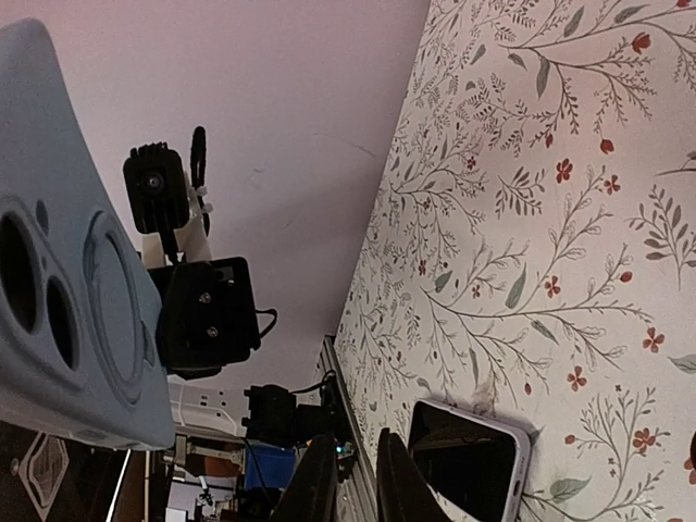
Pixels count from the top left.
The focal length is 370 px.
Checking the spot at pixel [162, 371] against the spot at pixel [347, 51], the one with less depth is the spot at pixel [162, 371].
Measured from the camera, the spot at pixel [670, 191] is 14 cm away.
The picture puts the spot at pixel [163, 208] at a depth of 21 cm.
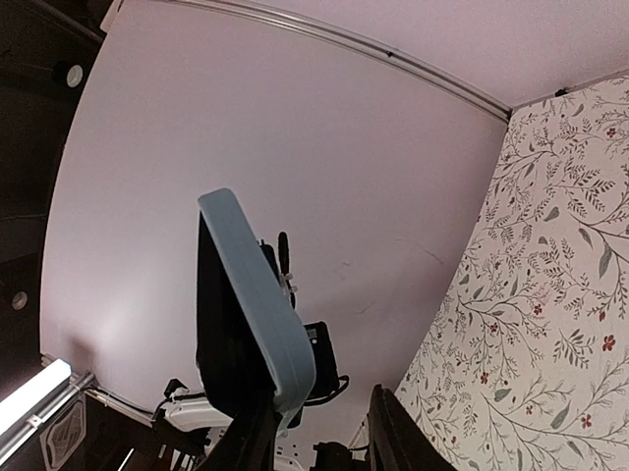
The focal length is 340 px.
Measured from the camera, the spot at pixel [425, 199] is 67 cm away.
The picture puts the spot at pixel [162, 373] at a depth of 72 cm.
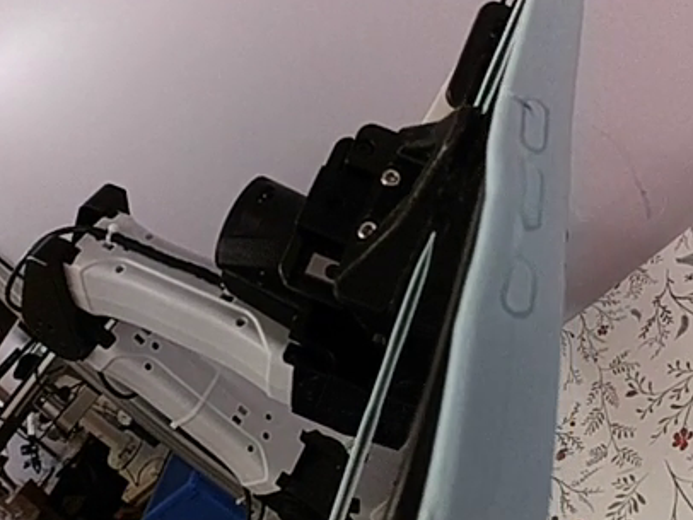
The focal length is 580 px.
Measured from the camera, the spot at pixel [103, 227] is 39 cm away.
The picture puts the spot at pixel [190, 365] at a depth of 46 cm.
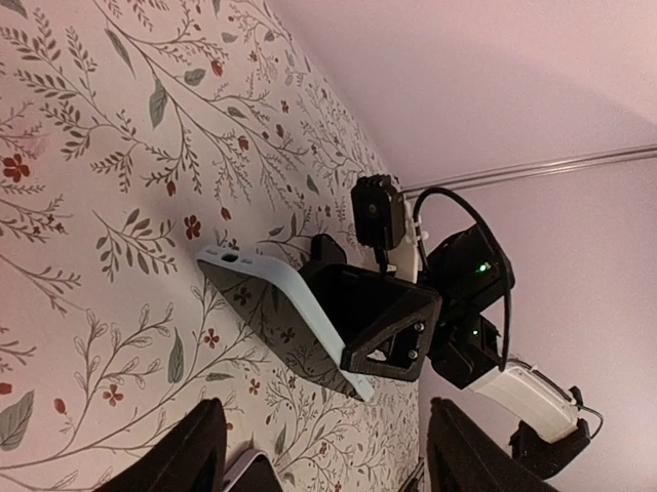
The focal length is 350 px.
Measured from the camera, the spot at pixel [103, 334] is 16 cm away.
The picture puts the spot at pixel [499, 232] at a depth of 84 cm.
